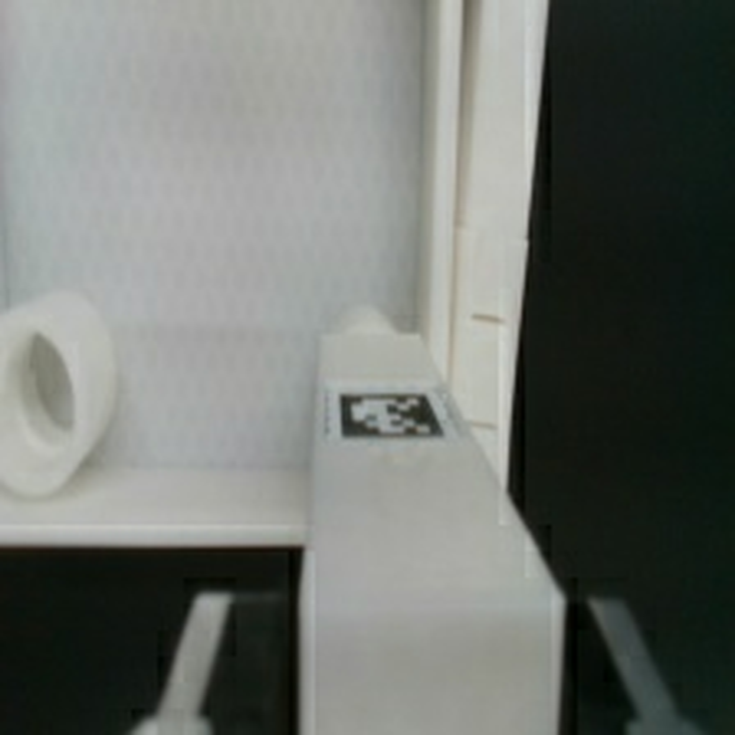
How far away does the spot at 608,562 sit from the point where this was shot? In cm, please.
approx. 20.9 centimeters
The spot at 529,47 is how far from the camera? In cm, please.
approx. 15.4 centimeters
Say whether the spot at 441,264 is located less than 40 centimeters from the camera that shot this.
yes
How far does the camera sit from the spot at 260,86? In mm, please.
approx. 175 millimeters
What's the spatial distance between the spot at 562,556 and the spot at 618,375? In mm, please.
approx. 45 millimeters
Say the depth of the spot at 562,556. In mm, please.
approx. 207 millimeters
